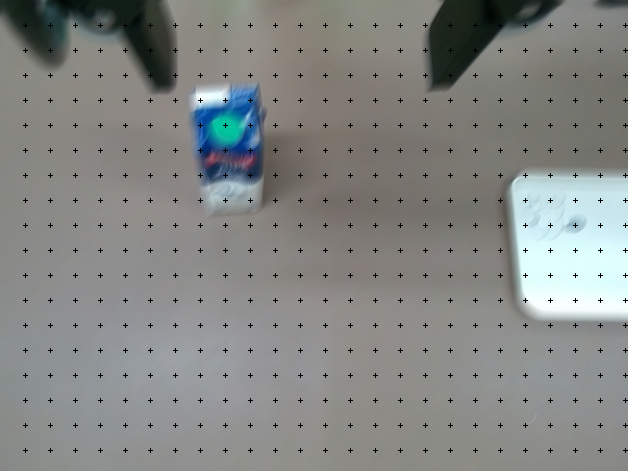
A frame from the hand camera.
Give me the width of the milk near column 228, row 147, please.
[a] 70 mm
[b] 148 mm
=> [a] 70 mm
